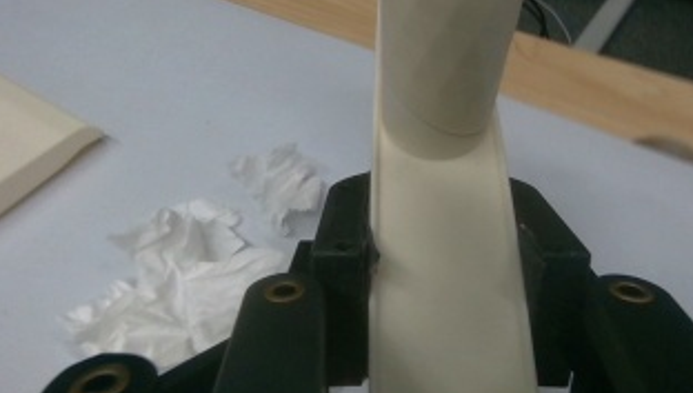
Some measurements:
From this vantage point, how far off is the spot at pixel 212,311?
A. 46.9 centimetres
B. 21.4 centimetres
B
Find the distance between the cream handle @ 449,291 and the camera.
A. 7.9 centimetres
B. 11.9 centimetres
A
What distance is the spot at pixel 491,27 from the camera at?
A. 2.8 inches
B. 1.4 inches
A
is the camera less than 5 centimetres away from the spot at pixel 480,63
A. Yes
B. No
B
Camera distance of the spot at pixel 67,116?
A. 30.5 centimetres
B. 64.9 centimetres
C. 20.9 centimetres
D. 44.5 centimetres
A
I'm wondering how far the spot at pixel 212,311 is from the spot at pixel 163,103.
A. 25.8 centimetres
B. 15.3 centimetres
B
